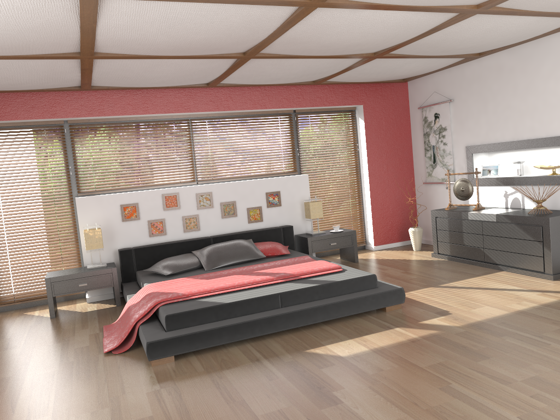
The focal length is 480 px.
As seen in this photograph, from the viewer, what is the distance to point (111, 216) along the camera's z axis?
5.58 m

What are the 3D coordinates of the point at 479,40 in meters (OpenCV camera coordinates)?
(1.86, -1.58, 4.52)

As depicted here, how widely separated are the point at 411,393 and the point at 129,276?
12.3ft

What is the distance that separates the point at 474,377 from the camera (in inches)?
111

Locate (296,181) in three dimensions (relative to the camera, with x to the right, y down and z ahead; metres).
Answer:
(0.21, -0.38, 6.44)

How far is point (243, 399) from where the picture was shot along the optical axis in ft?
9.19

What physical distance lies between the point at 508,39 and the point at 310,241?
3071mm

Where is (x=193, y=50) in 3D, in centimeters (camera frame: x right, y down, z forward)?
(-71, -131, 400)

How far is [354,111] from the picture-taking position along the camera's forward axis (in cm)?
706

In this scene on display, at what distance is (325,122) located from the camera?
6.94 metres

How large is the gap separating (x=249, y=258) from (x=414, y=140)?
3.36 m

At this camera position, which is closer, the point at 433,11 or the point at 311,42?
the point at 433,11

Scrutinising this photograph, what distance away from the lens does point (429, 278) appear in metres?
5.18

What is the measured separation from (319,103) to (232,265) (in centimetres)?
268

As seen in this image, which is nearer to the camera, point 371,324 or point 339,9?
point 339,9

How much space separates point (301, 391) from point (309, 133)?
457 centimetres

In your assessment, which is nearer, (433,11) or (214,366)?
(214,366)

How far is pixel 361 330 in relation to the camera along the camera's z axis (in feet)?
12.4

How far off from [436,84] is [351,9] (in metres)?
3.59

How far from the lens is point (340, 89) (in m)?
6.75

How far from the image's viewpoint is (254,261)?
5431mm

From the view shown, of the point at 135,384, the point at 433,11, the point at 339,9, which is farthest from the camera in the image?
the point at 433,11

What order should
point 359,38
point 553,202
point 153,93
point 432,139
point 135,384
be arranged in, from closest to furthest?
point 135,384
point 359,38
point 553,202
point 153,93
point 432,139
